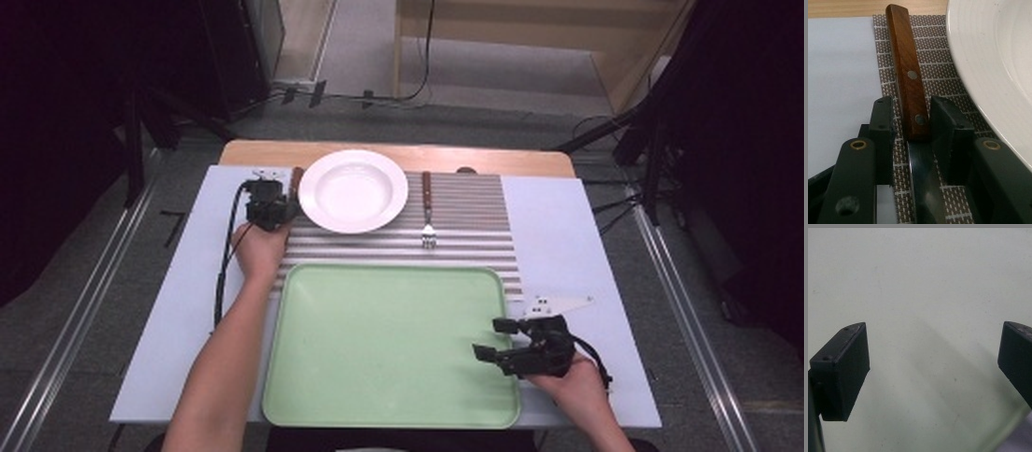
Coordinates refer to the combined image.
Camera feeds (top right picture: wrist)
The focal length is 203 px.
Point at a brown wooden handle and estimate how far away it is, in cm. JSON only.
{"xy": [908, 78], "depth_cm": 10.2}
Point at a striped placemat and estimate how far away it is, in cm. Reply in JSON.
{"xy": [936, 66], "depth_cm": 13.5}
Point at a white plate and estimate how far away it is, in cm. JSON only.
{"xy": [1030, 70], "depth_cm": 12.7}
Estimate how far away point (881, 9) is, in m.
0.19
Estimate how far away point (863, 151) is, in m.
0.07
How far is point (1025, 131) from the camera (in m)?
0.08
